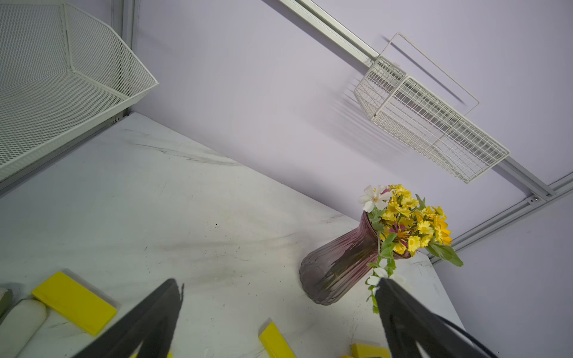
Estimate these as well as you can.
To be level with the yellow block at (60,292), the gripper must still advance 4.1 inches.
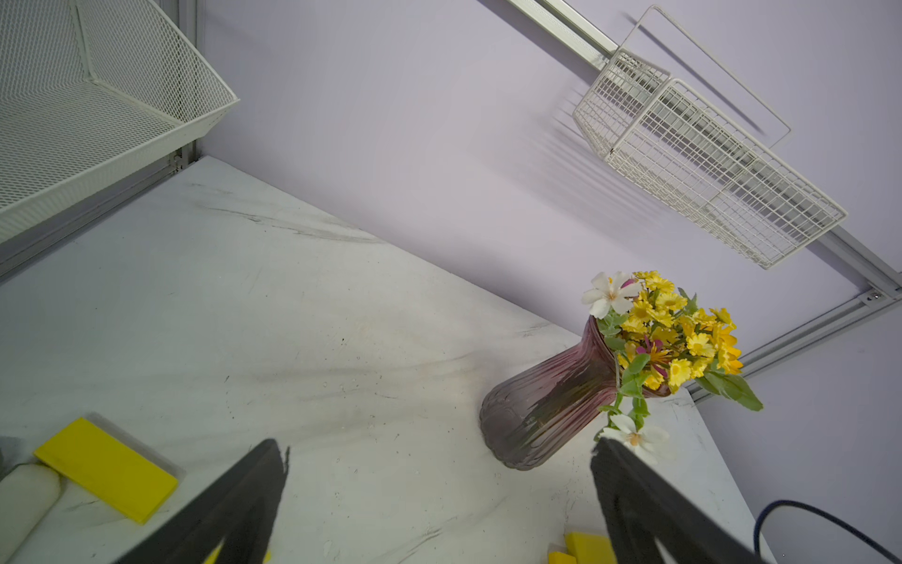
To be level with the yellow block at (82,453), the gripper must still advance 3.8 inches.
